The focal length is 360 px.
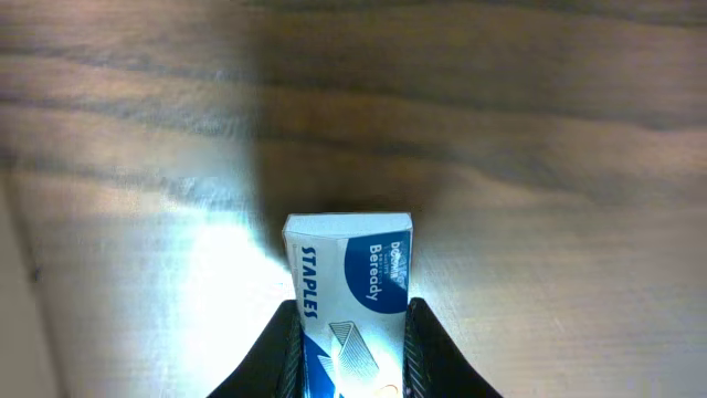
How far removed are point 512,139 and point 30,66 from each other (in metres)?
0.124

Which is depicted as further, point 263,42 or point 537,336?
point 537,336

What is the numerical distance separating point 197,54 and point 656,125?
0.123 metres

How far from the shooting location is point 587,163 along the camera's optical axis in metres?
0.100

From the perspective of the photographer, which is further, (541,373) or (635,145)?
(541,373)

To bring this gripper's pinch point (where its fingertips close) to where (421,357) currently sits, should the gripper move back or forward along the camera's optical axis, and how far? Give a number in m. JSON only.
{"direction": "back", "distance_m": 0.027}

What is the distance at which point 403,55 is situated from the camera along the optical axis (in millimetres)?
90

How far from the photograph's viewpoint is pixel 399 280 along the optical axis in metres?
0.081

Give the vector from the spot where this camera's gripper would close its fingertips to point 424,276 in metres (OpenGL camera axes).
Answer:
(0.023, 0.011, -0.014)

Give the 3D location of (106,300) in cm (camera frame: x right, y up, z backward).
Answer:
(-7.4, -3.1, -10.8)

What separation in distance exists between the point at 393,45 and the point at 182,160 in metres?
0.063

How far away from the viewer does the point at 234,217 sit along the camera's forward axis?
10.1cm

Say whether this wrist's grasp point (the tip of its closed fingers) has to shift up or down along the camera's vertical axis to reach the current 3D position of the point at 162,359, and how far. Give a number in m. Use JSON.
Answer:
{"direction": "down", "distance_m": 0.018}

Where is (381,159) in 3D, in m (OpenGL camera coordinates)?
(0.009, 0.010, -0.098)

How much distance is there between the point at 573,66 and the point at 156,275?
0.426 feet

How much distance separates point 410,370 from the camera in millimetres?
78

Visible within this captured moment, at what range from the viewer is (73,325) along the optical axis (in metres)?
0.110

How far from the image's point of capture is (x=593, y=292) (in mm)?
113

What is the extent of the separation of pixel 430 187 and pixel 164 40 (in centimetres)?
7.8

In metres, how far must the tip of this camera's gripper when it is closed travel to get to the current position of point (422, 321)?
0.024

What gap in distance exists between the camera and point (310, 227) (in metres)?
0.079

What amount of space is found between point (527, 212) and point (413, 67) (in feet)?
0.174

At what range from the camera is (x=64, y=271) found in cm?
10.5

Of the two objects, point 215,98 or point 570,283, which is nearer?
point 215,98

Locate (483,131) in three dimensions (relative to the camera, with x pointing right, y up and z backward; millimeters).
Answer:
(36, 18, -96)
